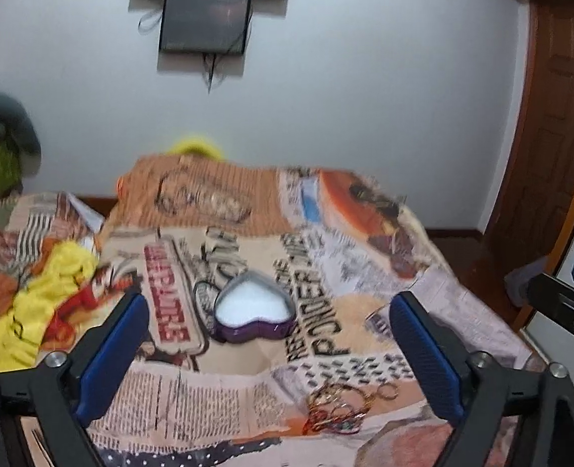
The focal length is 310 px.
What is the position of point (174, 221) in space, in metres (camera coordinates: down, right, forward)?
(-0.021, -0.225, 0.587)

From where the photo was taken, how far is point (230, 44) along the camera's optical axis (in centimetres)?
116.5

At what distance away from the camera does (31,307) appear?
356 millimetres

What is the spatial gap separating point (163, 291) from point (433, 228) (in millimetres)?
2048

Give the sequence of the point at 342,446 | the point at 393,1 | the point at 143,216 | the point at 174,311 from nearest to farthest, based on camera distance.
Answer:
the point at 342,446
the point at 174,311
the point at 143,216
the point at 393,1

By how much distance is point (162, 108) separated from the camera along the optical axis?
1.305 metres

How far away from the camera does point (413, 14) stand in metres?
1.285

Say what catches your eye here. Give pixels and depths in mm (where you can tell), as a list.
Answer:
- ring [389,392]
- bed [426,302]
- heart-shaped box [254,313]: 361 mm
- wooden door [563,122]

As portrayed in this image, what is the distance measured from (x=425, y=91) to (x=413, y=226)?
3.800 feet

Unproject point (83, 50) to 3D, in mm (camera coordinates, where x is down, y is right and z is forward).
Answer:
(-870, -977, 1052)

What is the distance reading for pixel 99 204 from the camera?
86.3cm

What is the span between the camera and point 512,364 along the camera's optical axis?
0.324 m

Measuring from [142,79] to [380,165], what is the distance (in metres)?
1.358

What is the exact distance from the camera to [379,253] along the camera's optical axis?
1.927ft

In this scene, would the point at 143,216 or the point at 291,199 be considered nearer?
the point at 143,216

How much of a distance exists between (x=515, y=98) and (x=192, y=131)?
7.143ft

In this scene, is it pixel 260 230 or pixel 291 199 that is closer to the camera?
pixel 260 230

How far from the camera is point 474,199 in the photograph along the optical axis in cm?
199.4
